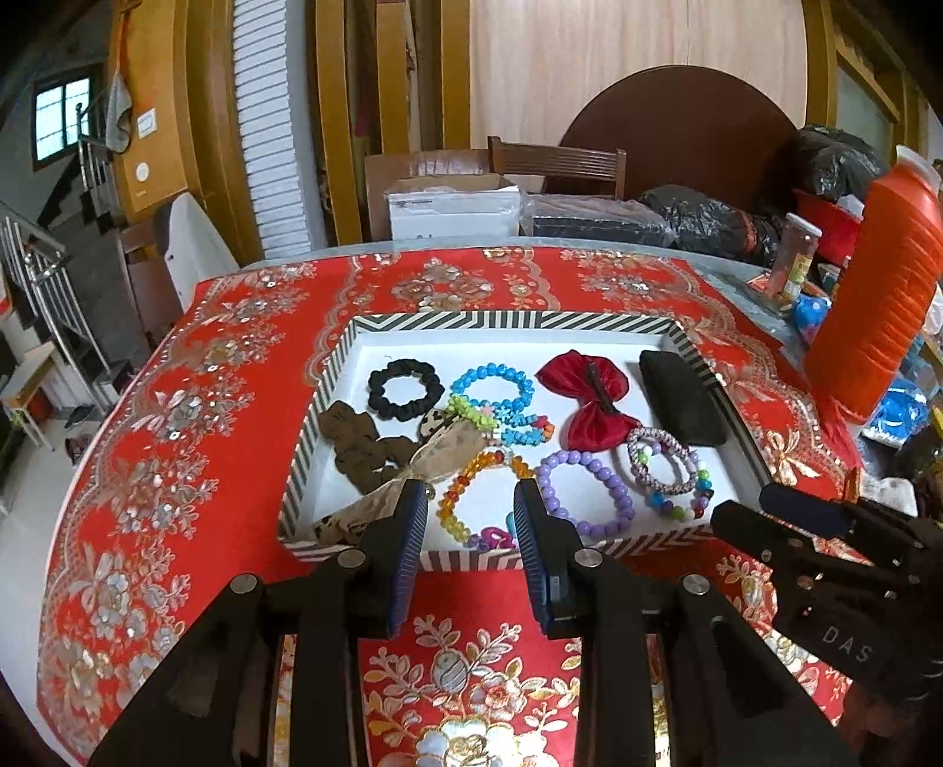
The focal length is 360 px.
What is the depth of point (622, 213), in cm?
66.6
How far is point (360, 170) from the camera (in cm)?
90.3
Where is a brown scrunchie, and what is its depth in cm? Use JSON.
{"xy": [361, 456], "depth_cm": 23.2}
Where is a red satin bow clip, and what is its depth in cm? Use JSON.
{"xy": [594, 382], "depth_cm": 28.2}
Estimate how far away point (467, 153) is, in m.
0.823
